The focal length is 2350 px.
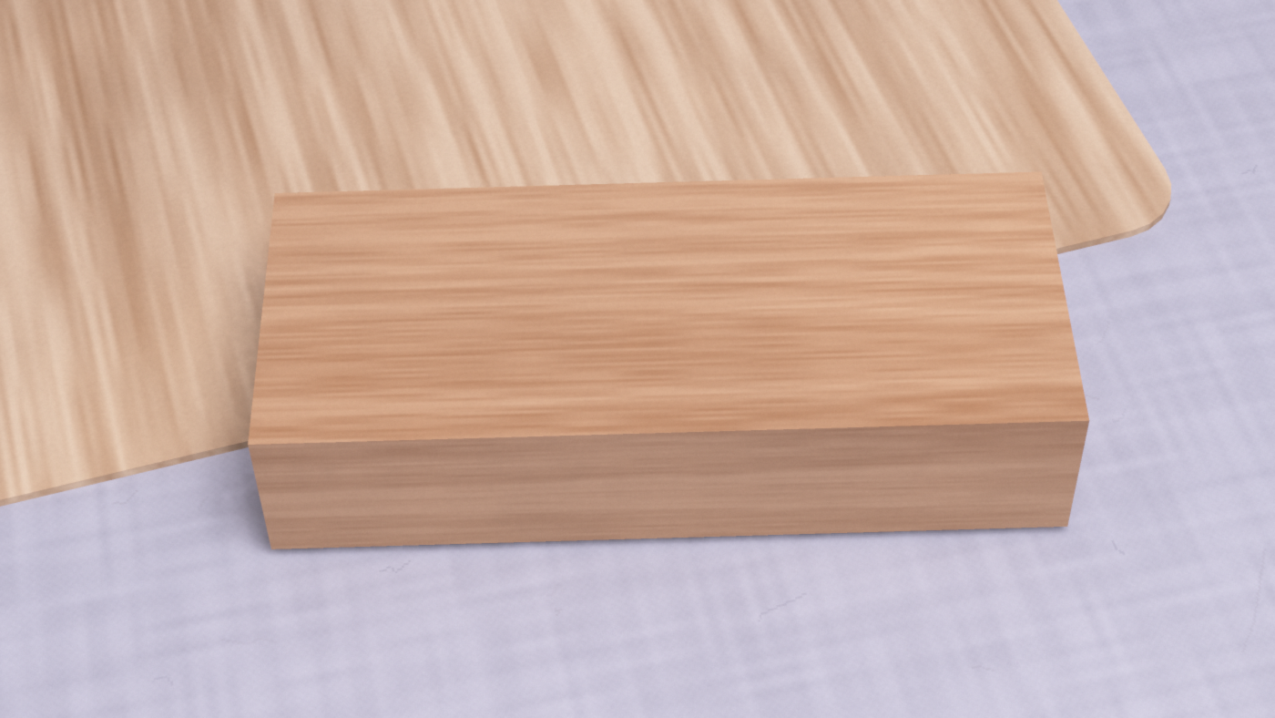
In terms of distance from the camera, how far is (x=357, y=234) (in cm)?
35.0

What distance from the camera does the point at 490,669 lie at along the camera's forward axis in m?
0.330

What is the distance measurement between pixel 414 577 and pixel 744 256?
0.067 meters

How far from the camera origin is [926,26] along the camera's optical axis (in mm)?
414

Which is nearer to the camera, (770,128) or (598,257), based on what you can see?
(598,257)

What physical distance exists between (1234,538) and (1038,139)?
0.084 m

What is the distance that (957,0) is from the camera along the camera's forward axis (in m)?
0.419

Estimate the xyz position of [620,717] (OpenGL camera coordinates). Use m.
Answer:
(-0.002, -0.049, -0.325)

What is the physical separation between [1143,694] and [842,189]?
87 mm

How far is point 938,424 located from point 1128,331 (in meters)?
0.059

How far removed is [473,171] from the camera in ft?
1.288

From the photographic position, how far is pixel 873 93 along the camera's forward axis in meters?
0.403

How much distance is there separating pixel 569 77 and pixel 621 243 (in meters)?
0.068

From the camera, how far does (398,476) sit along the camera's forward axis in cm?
33.0

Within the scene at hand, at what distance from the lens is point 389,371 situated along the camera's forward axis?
1.089ft

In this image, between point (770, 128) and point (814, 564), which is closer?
point (814, 564)

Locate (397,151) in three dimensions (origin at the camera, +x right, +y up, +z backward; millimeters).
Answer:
(-40, 35, -396)

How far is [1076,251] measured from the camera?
1.249ft

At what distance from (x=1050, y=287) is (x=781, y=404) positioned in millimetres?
45

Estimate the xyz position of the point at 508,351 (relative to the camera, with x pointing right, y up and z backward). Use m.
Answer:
(-0.018, 0.001, -0.334)
